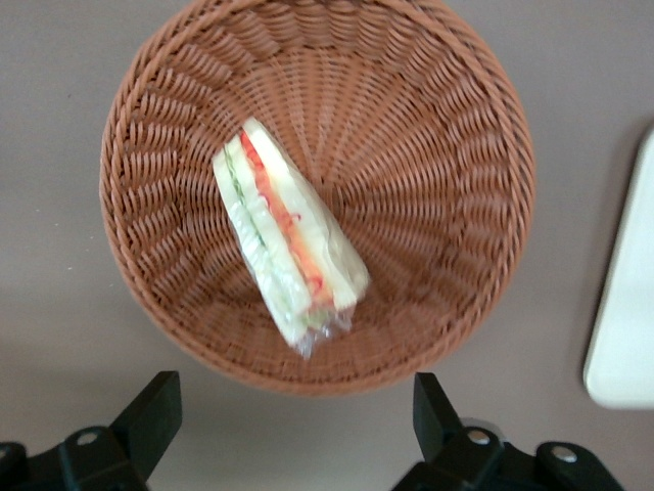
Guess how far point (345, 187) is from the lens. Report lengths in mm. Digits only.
311
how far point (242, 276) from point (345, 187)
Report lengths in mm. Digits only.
111
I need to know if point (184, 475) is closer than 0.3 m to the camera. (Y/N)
N.
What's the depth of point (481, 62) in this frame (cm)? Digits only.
24.0
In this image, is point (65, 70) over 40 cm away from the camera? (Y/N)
N.
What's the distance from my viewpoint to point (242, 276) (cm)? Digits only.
32.5
